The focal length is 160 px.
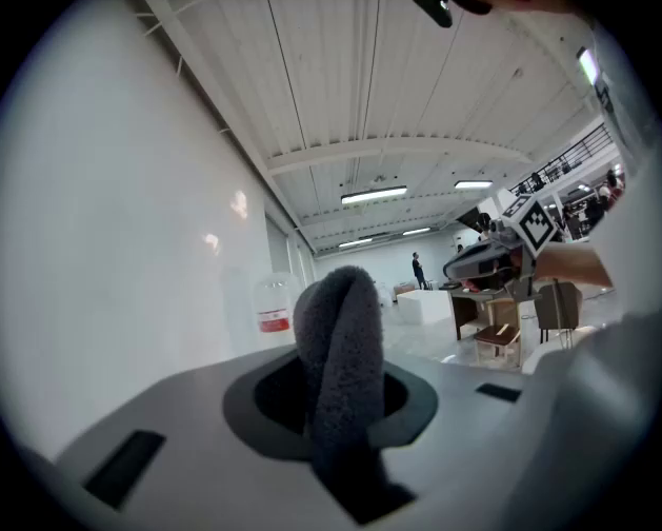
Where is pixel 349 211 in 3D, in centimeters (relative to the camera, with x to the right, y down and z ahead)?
(42.6, -122.0, 343.7)

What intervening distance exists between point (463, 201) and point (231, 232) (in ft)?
18.135

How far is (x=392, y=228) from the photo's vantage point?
456.1cm

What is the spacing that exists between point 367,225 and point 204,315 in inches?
175.53

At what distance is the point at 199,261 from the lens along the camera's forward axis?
710mm

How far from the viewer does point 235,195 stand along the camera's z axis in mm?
1192

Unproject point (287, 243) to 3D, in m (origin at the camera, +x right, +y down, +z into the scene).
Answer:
(-0.909, -0.455, 3.254)

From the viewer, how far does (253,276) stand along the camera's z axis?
126.9 cm

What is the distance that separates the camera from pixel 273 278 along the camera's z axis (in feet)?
2.483

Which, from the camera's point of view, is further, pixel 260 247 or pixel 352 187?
pixel 352 187

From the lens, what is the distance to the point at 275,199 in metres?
2.309

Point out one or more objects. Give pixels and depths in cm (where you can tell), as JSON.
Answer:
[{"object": "cloth", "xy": [339, 359]}, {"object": "bottle", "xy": [275, 310], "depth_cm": 69.3}]

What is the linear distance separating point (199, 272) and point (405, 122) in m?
2.395

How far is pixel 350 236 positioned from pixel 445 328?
10.641 feet

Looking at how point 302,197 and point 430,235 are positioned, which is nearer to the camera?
point 302,197

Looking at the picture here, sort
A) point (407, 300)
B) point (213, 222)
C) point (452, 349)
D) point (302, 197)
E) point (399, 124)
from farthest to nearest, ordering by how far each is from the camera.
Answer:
point (407, 300) → point (302, 197) → point (452, 349) → point (399, 124) → point (213, 222)

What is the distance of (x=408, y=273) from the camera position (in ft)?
15.469

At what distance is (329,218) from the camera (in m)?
3.429
